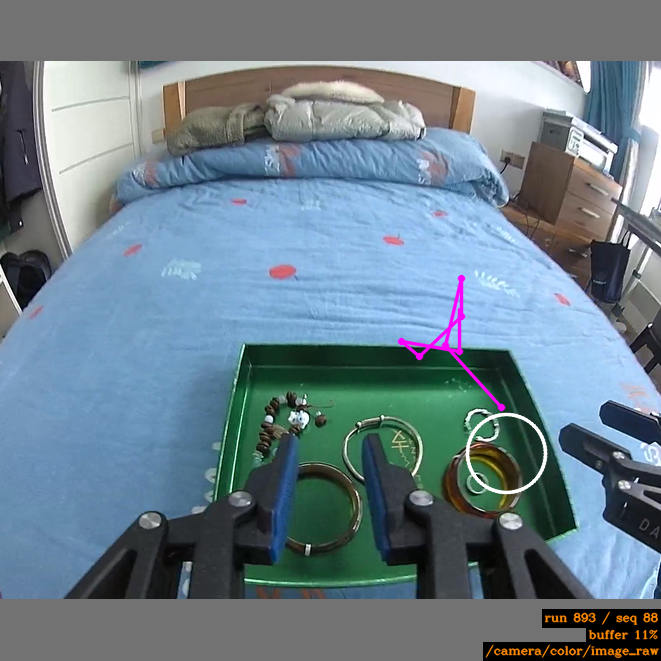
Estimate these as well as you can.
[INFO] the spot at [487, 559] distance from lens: 6cm
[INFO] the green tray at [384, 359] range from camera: 31cm
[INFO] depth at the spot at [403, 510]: 7cm
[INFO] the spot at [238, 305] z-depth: 40cm
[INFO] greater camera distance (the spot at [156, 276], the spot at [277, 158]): The spot at [277, 158]
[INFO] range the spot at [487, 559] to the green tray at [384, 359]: 26cm
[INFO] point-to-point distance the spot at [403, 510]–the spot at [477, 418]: 25cm
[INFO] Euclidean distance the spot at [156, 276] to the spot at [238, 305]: 20cm
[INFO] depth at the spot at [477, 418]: 28cm
